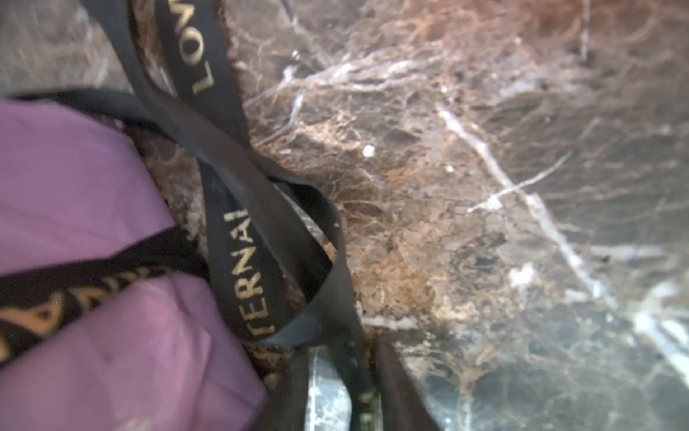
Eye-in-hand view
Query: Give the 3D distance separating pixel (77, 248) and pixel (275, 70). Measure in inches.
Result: The distance is about 3.1 inches.
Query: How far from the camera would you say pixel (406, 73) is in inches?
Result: I'd estimate 3.3 inches.
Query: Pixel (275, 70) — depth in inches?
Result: I'd estimate 3.5 inches.
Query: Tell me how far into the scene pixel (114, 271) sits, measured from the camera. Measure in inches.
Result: Maybe 2.6 inches.
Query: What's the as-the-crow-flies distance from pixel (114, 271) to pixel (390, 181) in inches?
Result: 3.4 inches or so.
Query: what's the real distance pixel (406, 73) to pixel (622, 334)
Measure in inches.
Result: ~4.4 inches
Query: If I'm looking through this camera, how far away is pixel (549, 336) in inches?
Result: I'd estimate 3.4 inches.
